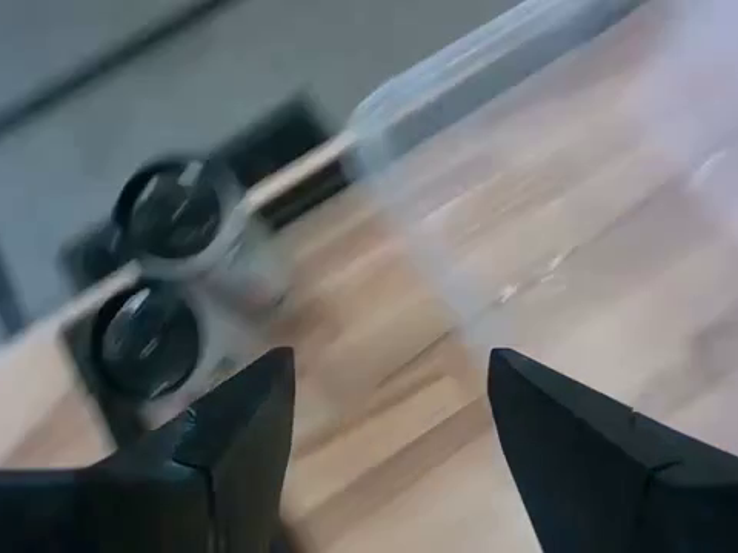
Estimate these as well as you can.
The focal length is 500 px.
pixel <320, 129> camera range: 410 millimetres.
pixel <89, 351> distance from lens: 349 millimetres.
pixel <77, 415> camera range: 362 millimetres.
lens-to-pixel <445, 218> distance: 381 millimetres.
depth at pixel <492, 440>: 340 millimetres.
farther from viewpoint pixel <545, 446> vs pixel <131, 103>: Pixel <131, 103>.
